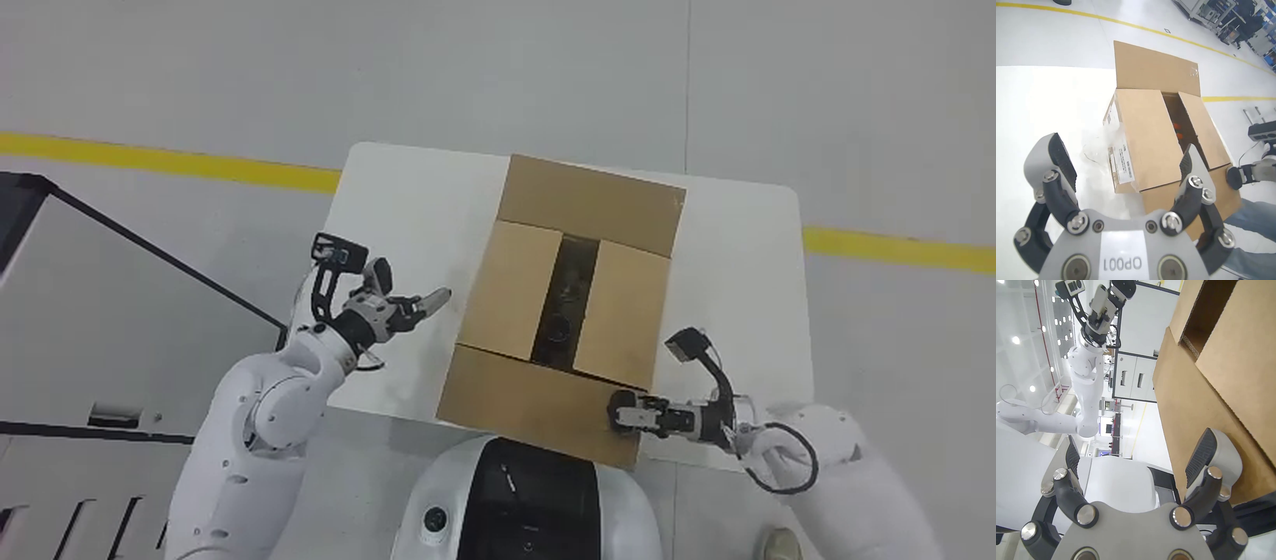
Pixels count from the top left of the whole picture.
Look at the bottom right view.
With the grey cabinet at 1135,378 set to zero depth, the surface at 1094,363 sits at -53.8 centimetres.
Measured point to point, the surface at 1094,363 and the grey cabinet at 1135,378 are 56.4 centimetres apart.
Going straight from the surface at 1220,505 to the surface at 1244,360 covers 10.0 centimetres.
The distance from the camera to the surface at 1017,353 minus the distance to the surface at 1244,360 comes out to 345.0 centimetres.
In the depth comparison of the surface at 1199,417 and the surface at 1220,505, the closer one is the surface at 1220,505.
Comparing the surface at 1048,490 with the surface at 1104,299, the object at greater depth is the surface at 1104,299.
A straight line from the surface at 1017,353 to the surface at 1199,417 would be 533.9 centimetres long.
